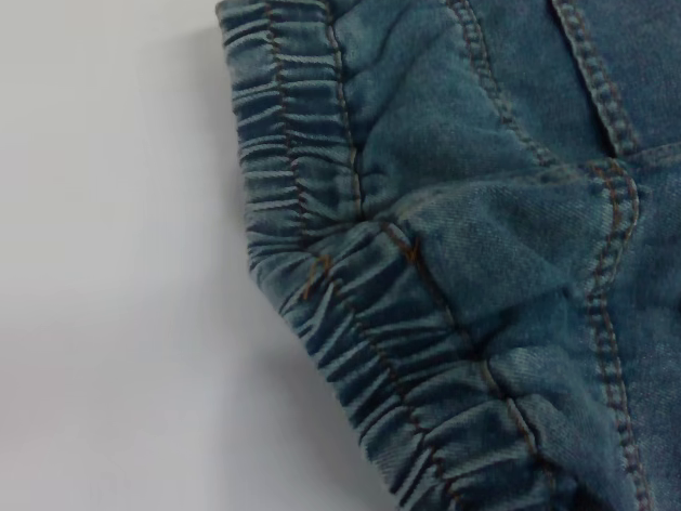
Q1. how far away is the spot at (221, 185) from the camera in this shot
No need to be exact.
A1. 31 centimetres.

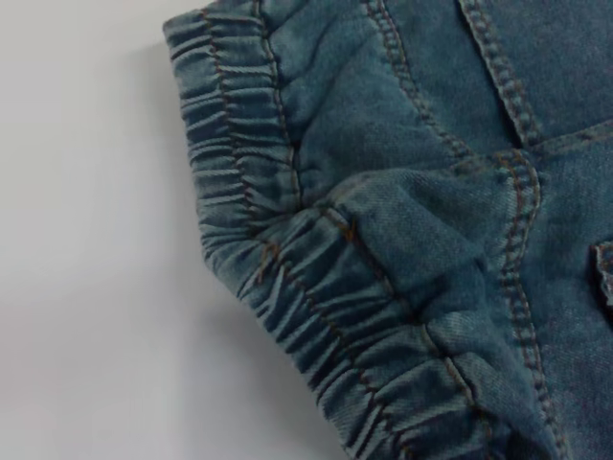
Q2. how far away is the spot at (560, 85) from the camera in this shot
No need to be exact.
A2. 30 centimetres.

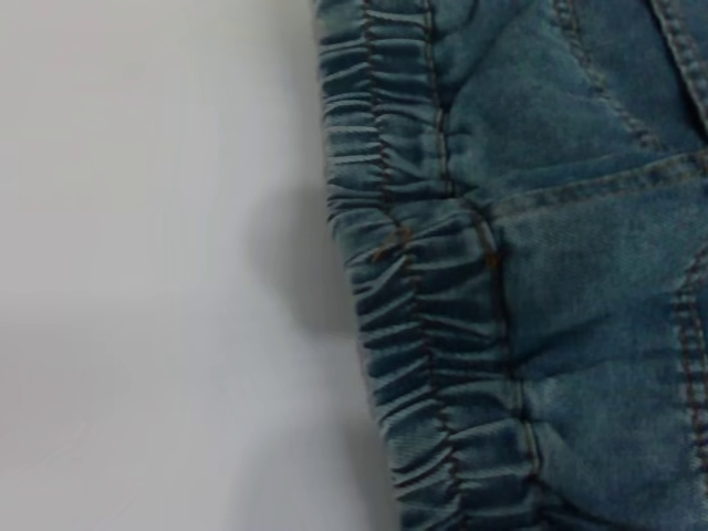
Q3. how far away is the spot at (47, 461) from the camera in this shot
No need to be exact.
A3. 27 centimetres.

